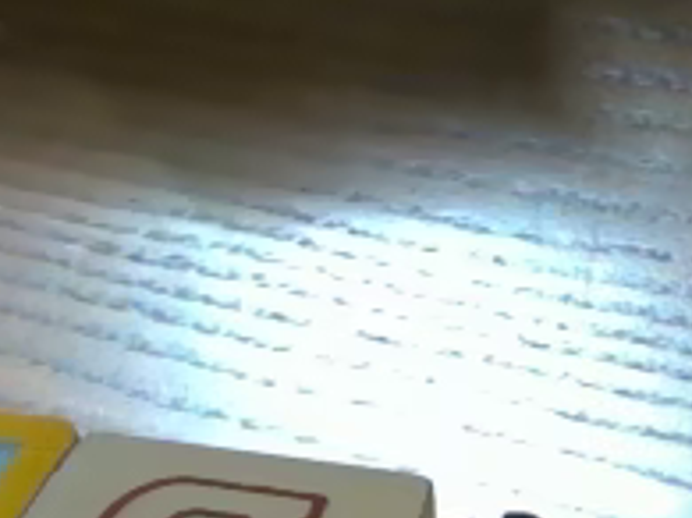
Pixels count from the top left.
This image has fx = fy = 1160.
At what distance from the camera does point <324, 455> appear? That's 166 mm.
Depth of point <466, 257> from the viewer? Somewhere near 148 mm.
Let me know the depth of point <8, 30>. I'd say 153 mm.
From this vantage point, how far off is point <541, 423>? About 155 mm from the camera.
